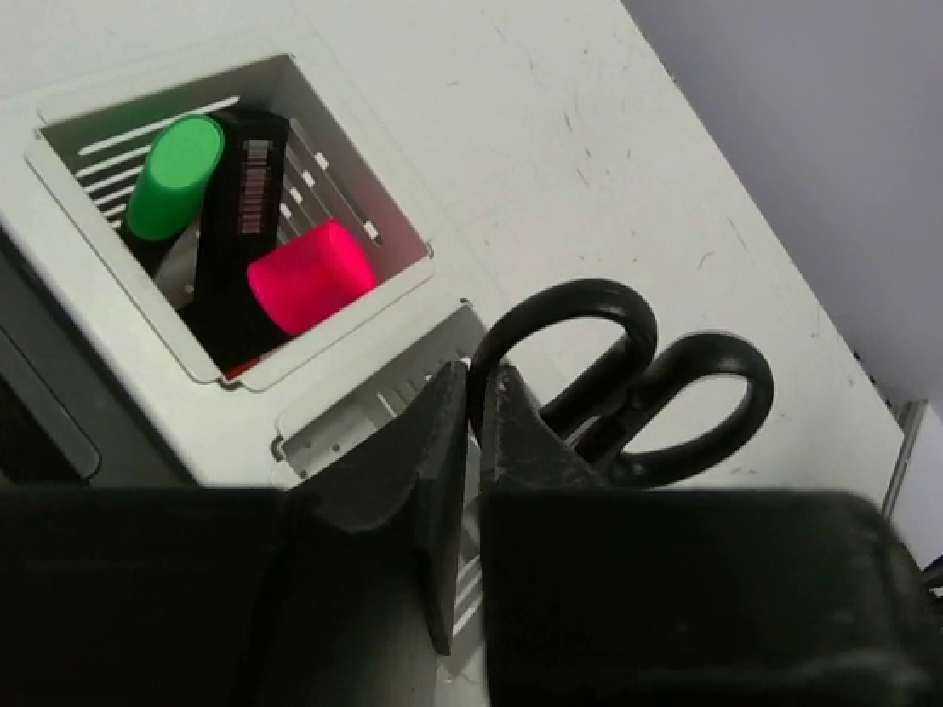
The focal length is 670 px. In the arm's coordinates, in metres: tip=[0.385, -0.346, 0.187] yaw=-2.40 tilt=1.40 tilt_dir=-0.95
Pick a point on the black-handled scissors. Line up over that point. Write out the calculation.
Black-handled scissors: at (623, 390)
Where the gripper would land: (246, 501)
Gap right in the image ≈ 0.021 m
Gap up in the image ≈ -0.005 m, after correcting for the viewing angle (in raw pixels, the point is above the landing spot)
Image right, in the arm's axes = (cos(yaw), sin(yaw)) = (cos(-2.40), sin(-2.40)) = (-0.737, -0.675)
Image up, in the arm's axes = (-sin(yaw), cos(yaw)) = (0.675, -0.737)
Move = gap right · image right + gap up · image up = 0.021 · (-0.737, -0.675) + (-0.005) · (0.675, -0.737) = (-0.019, -0.010) m
New position = tip + move = (0.385, -0.346) + (-0.019, -0.010) = (0.366, -0.356) m
Length of the move = √((-0.019)² + (-0.010)²) = 0.021 m
Lined up before moving (within 0.02 m)? 0.021 ≥ 0.02, so no
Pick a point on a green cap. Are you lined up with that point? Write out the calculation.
Green cap: at (184, 154)
Where the gripper would land: (246, 501)
Gap right in the image ≈ -0.066 m
Gap up in the image ≈ 0.059 m
Image right, in the arm's axes = (cos(yaw), sin(yaw)) = (cos(-2.40), sin(-2.40)) = (-0.737, -0.675)
Image up, in the arm's axes = (-sin(yaw), cos(yaw)) = (0.675, -0.737)
Move = gap right · image right + gap up · image up = -0.066 · (-0.737, -0.675) + 0.059 · (0.675, -0.737) = (0.088, 0.001) m
New position = tip + move = (0.385, -0.346) + (0.088, 0.001) = (0.473, -0.345) m
Length of the move = √(0.088² + 0.001²) = 0.088 m
Lined up (within 0.02 m)? 0.088 ≥ 0.02, so no
